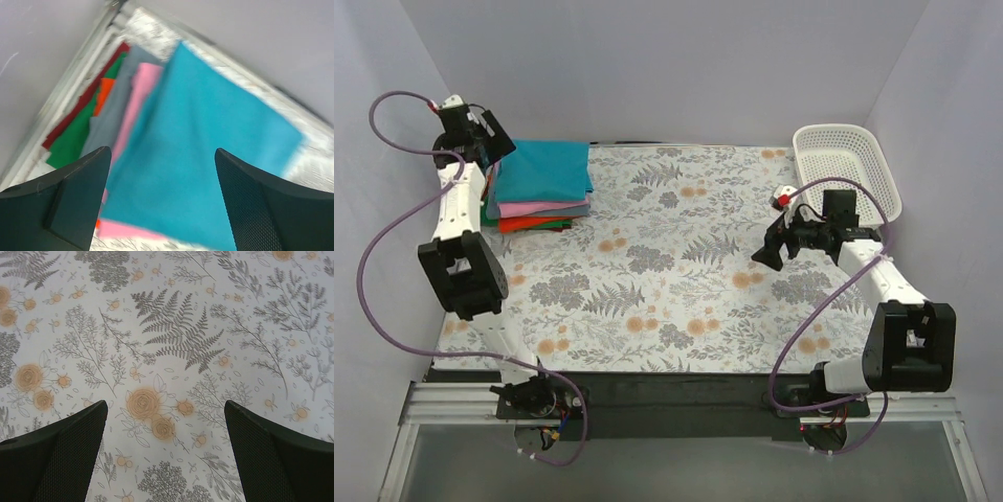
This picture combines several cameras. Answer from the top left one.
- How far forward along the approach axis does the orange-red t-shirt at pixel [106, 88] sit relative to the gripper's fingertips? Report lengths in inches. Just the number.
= 5.5
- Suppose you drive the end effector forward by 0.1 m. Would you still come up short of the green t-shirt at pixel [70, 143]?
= no
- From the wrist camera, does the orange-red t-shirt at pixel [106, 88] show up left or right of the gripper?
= left
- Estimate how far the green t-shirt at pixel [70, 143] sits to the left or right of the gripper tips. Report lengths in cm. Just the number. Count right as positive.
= -12.8
